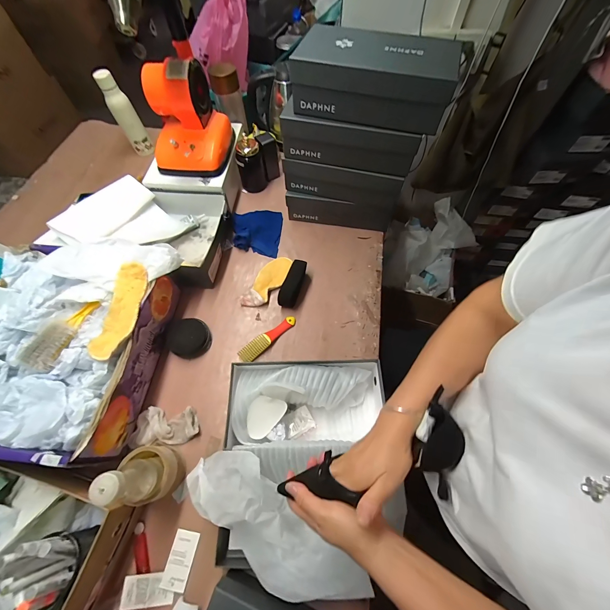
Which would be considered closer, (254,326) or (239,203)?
(254,326)

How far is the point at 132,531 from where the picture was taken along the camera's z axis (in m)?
0.495

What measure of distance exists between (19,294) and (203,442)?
472 millimetres

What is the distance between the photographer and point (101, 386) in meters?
0.491

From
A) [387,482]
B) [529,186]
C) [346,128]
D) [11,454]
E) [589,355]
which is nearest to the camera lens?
[589,355]

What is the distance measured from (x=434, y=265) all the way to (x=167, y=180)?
0.995 m

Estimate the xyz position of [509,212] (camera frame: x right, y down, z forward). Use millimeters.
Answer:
(825, -372, 1119)

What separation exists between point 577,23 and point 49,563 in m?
1.554

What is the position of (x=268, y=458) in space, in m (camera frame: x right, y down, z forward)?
(-0.062, 0.264, 0.478)

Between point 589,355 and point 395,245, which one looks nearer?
point 589,355

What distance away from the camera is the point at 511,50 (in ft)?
2.517

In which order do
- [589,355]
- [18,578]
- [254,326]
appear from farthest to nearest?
[254,326], [18,578], [589,355]

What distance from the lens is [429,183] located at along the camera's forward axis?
3.588 ft

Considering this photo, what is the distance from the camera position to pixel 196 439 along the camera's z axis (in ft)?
1.880

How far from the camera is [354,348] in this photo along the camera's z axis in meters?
0.656

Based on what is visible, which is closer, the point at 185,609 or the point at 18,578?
the point at 18,578

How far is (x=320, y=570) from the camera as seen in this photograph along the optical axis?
42.7 centimetres

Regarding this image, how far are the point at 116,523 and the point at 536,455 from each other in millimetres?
605

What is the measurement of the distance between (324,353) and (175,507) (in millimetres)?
419

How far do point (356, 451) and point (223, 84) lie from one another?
3.211 feet

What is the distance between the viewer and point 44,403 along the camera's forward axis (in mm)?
475

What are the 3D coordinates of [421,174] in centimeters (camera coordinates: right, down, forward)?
(45.1, -50.6, 107.6)

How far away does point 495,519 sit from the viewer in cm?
23.9
